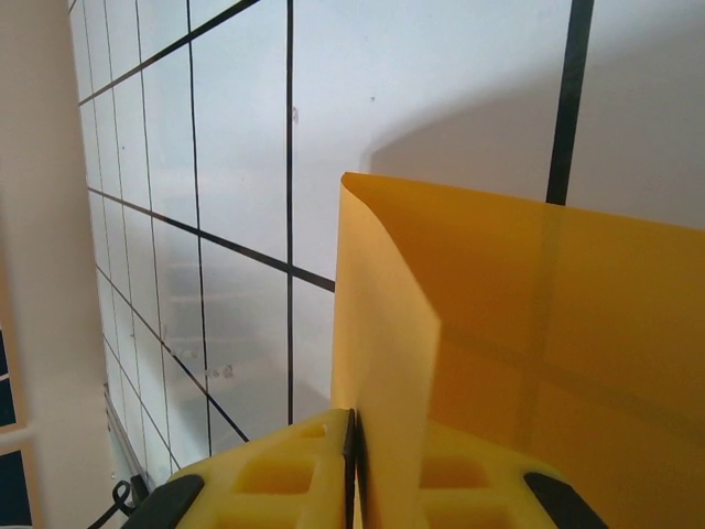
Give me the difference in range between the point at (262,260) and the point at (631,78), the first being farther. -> Roughly 0.114 metres farther from the camera.
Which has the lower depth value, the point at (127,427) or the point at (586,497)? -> I'd say the point at (586,497).
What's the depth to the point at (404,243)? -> 0.104 metres, roughly.
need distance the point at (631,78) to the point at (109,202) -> Looks like 0.480 metres.
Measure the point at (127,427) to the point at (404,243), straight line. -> They're about 0.558 metres apart.
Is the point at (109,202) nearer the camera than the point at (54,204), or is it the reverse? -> The nearer one is the point at (109,202).
